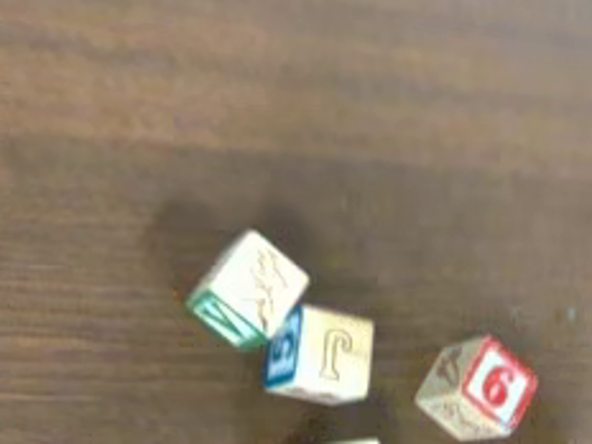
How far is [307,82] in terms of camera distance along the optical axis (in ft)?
1.28

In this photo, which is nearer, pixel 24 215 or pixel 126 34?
pixel 24 215

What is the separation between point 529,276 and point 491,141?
69 mm

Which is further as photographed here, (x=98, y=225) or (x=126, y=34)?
(x=126, y=34)

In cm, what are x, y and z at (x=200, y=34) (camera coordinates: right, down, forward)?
(-4.4, -8.2, 37.5)

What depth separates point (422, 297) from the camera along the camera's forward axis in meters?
0.38

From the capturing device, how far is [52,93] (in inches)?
13.19

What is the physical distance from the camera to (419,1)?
437mm

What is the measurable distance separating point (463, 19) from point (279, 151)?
0.14 metres

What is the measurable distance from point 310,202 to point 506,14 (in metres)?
0.17

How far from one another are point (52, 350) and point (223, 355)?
0.07 meters

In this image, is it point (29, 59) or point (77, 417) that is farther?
point (29, 59)

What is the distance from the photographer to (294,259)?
1.177 feet

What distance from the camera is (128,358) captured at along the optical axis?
12.28 inches

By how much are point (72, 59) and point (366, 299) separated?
16.1 cm

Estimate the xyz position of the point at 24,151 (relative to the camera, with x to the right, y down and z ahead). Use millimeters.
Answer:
(-108, -28, 321)

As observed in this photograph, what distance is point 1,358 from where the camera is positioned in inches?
11.43

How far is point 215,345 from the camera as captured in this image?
1.081 feet

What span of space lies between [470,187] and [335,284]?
0.302 ft

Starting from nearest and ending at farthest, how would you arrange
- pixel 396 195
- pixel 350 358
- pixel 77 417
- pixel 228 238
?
pixel 77 417 < pixel 350 358 < pixel 228 238 < pixel 396 195

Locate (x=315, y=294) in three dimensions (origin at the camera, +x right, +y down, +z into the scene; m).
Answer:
(0.007, 0.031, 0.357)

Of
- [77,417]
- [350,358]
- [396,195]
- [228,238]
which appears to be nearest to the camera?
[77,417]

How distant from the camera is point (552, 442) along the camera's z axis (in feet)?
1.26
